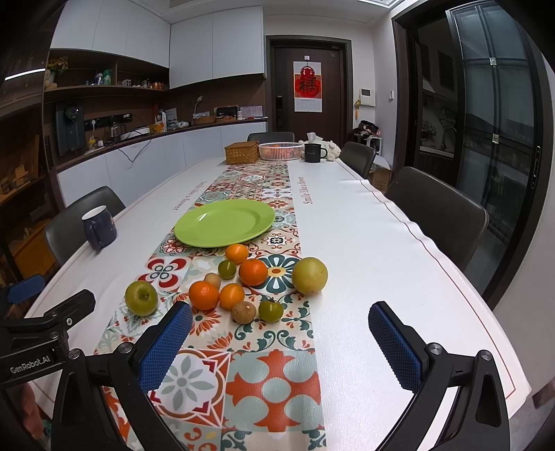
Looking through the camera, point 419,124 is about 1.500 m away.
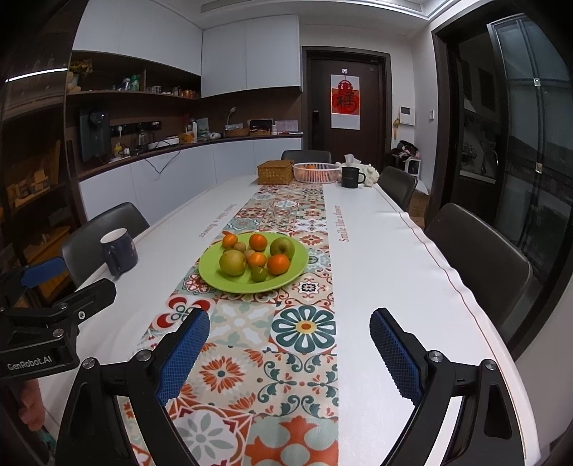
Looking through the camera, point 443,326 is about 0.277 m away.
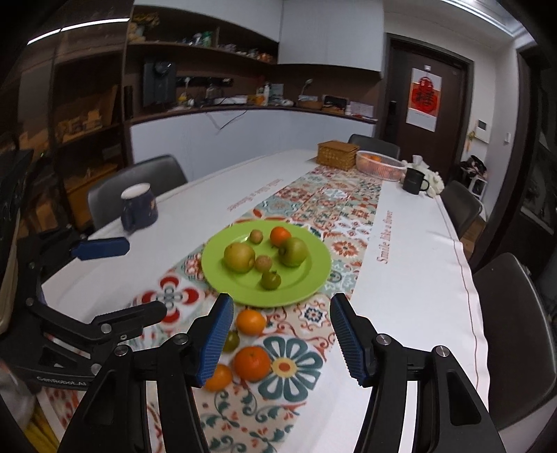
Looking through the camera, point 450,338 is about 0.244 m away.
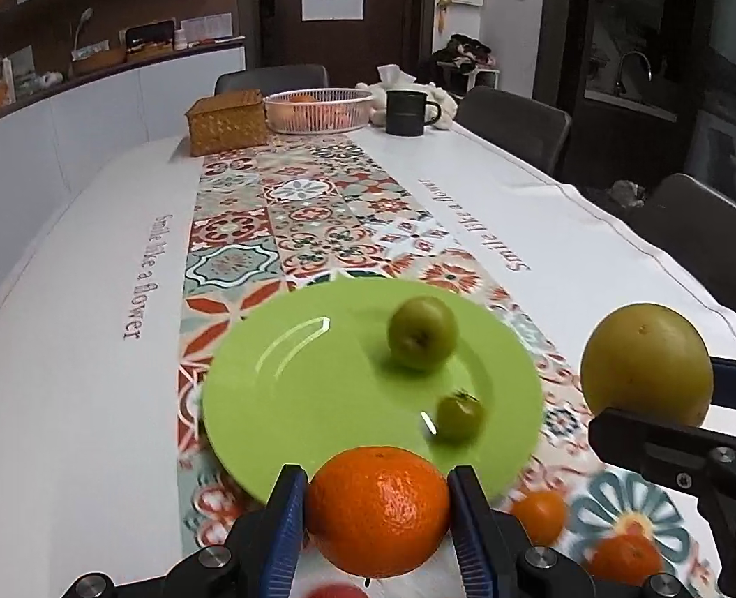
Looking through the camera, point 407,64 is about 2.226 m away.
